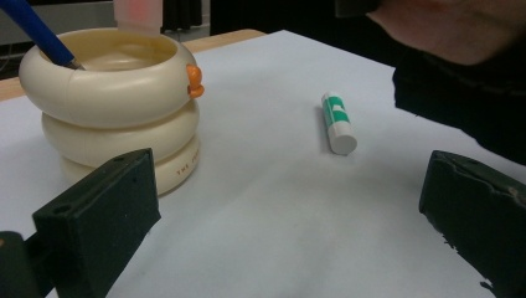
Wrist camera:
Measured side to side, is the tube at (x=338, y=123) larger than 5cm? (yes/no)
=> No
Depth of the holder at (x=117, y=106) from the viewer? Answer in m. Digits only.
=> 0.145
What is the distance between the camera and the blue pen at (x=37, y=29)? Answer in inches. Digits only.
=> 5.8
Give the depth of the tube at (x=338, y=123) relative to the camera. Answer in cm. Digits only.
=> 28.0
